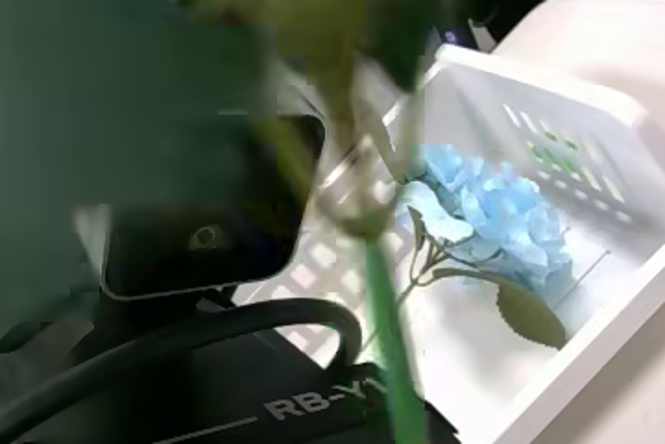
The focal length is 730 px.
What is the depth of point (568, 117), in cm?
48.1
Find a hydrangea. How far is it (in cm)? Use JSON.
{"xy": [505, 222], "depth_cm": 46.3}
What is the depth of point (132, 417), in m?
0.137
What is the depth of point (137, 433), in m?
0.131
